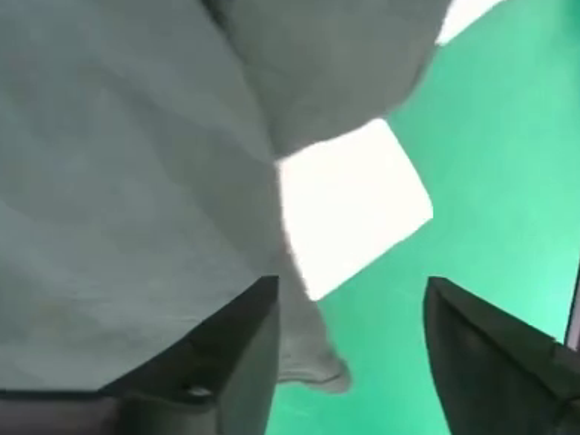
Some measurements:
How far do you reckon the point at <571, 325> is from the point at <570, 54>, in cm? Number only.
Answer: 14.9
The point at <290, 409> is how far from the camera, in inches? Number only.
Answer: 9.8
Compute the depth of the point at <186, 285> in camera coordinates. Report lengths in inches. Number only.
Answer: 8.2
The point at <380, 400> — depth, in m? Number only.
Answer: 0.257
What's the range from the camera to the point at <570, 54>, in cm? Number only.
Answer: 23.9
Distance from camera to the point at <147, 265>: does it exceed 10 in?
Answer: nope
